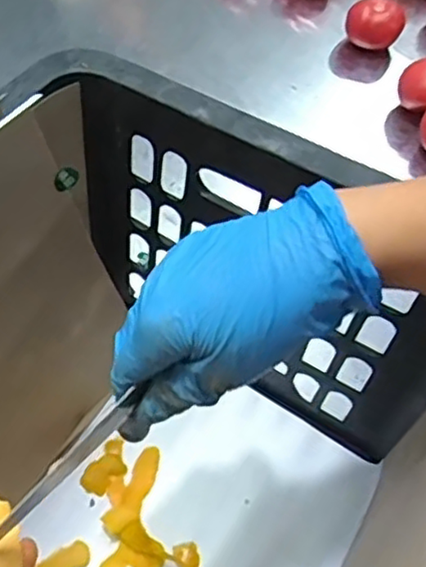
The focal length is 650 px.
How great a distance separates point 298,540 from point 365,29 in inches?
23.30

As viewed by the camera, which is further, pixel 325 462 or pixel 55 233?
pixel 325 462

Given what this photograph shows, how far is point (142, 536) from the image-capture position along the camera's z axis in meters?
0.489

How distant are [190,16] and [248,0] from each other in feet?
0.487

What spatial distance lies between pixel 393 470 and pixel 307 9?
0.685m

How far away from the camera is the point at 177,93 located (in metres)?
0.397

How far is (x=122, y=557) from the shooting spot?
0.480m

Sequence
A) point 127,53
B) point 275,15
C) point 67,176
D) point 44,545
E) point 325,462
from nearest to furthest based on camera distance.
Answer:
point 67,176, point 44,545, point 325,462, point 127,53, point 275,15

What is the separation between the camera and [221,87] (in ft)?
2.596

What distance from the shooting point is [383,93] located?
0.815 m

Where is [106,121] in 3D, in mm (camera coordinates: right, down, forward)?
(-72, -110, 430)

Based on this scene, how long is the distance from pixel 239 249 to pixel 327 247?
0.125 ft

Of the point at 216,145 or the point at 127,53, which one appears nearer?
the point at 216,145

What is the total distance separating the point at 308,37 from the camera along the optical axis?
892 millimetres

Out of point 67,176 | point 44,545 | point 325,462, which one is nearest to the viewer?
point 67,176

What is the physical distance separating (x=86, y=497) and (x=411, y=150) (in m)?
0.507

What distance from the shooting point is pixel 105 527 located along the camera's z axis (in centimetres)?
48.8

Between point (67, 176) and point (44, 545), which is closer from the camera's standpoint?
point (67, 176)

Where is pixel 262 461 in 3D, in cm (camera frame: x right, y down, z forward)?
(3.7, 13.7, 53.0)

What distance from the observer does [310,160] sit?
374 millimetres

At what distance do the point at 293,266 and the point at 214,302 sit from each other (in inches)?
1.41

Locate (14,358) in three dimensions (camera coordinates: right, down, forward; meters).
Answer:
(-0.132, 0.049, 0.429)

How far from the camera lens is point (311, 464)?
0.530m
